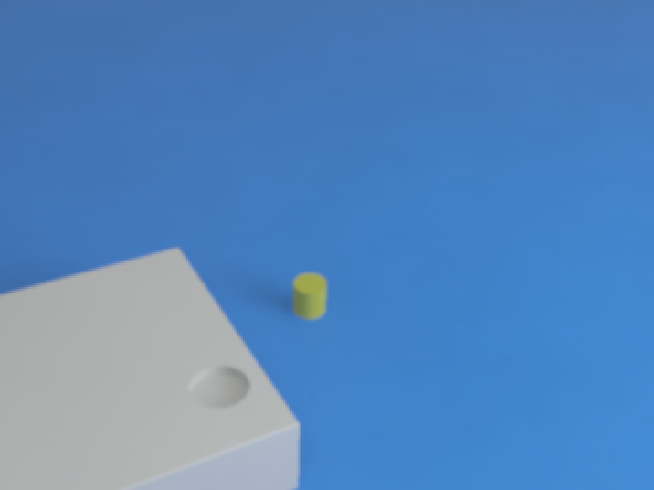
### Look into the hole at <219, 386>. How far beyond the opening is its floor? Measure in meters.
0.004m

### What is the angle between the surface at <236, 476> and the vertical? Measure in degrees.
0 degrees

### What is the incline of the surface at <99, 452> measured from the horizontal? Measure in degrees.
0 degrees

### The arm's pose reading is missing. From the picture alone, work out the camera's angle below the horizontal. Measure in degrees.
37 degrees

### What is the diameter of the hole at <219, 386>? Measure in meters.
0.021m

